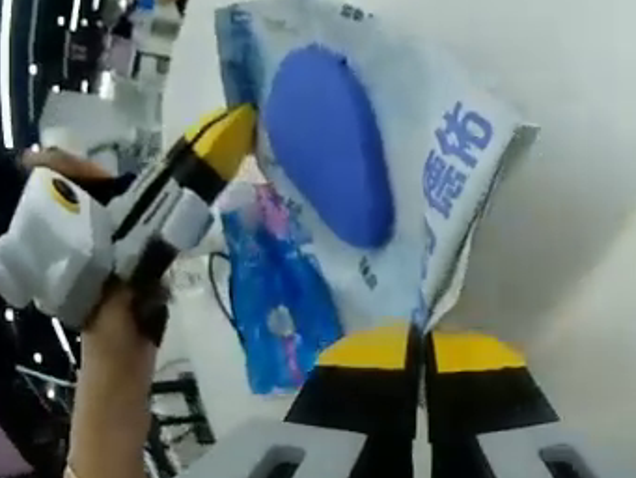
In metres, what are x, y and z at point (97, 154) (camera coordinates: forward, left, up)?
(3.332, 2.159, 0.663)

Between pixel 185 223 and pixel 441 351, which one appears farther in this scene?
pixel 185 223

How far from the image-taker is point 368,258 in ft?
0.54

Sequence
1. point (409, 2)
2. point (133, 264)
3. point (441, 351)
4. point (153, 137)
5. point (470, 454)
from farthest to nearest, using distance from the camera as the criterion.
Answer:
point (153, 137)
point (133, 264)
point (409, 2)
point (441, 351)
point (470, 454)

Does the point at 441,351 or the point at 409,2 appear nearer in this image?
the point at 441,351

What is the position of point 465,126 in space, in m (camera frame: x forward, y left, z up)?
(0.091, -0.036, 0.028)

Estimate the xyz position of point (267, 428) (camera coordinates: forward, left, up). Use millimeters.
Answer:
(71, 12, -37)

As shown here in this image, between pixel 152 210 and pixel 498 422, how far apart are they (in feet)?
0.68

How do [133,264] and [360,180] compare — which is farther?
[133,264]

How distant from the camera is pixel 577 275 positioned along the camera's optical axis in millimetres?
104

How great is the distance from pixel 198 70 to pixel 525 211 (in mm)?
656

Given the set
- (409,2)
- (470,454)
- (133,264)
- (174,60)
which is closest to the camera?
(470,454)

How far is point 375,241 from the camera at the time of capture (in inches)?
6.06

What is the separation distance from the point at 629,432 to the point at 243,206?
9.84 inches

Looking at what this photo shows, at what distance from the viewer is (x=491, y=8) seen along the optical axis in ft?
0.40

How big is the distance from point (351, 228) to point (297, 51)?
86mm

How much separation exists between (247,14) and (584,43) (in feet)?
0.59

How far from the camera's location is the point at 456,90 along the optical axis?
0.09 m

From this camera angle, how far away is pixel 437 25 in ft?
0.49

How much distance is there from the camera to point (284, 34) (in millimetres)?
183

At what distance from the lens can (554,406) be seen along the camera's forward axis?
0.11 meters

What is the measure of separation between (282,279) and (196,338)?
18.03 inches

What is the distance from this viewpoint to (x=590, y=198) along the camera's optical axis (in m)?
0.10
